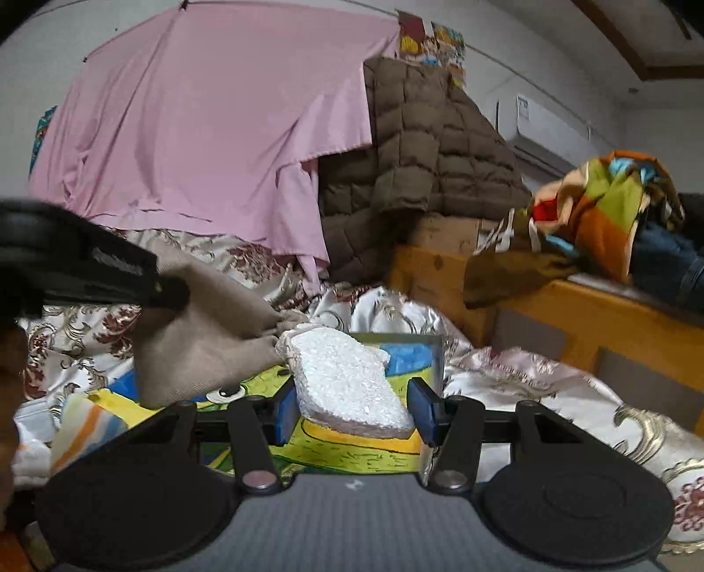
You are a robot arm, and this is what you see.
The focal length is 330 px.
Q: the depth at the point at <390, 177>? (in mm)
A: 613 mm
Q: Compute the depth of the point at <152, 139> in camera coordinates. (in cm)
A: 77.6 cm
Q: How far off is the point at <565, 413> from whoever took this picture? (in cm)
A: 19.1 cm
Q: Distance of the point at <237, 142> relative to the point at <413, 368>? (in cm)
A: 91.4 cm
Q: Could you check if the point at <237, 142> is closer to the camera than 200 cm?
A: Yes
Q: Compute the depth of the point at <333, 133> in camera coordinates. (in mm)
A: 713 mm
